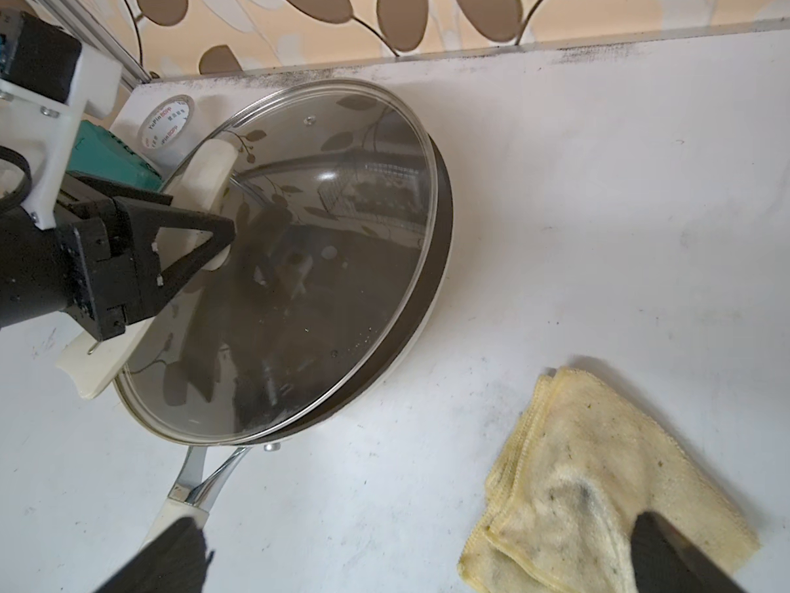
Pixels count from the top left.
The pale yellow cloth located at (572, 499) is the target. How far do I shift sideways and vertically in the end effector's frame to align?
Right by 0.103m, down by 0.141m
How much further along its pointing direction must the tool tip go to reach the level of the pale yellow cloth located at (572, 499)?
0.130m
